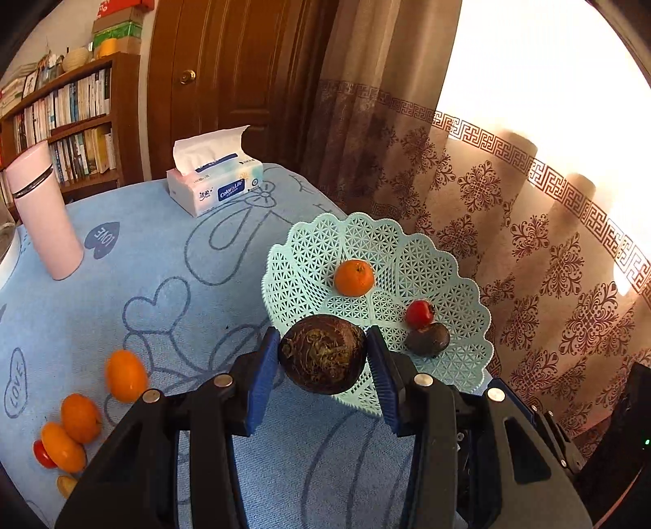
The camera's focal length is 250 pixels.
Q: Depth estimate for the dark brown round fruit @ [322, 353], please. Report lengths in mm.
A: 104 mm
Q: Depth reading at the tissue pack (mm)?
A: 303 mm
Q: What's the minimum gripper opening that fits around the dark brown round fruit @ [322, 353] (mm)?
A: 39 mm
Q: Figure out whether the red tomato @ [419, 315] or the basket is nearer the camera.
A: The red tomato
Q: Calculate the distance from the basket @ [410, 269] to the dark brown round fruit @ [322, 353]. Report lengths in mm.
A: 206 mm
